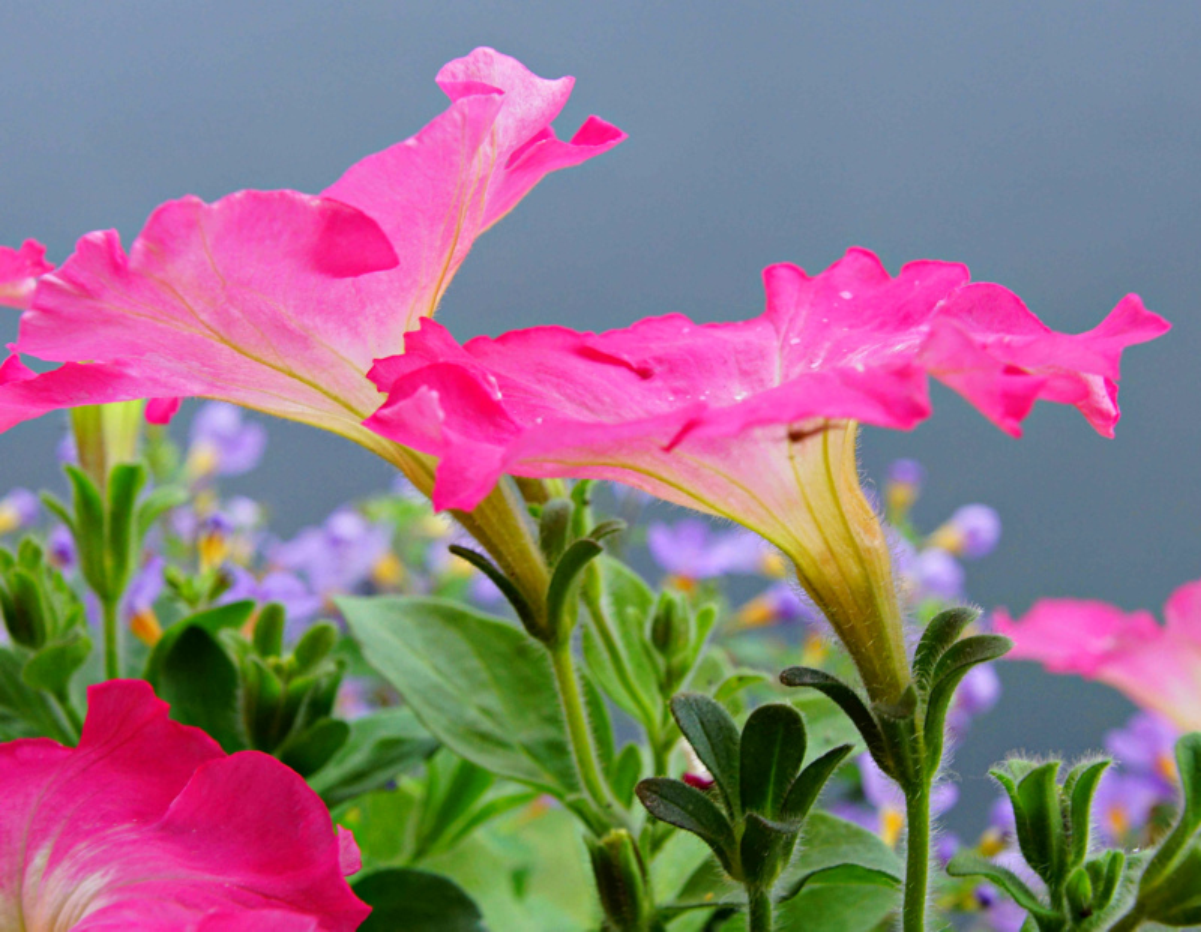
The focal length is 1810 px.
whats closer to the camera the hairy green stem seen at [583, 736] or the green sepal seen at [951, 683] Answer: It looks like the green sepal is nearer.
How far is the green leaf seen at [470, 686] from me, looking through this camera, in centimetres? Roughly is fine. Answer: 20 centimetres from the camera.
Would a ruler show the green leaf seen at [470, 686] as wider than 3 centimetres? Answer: no
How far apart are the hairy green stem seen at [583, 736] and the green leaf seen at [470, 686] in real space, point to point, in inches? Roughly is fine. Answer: About 1 inch, straight-line.
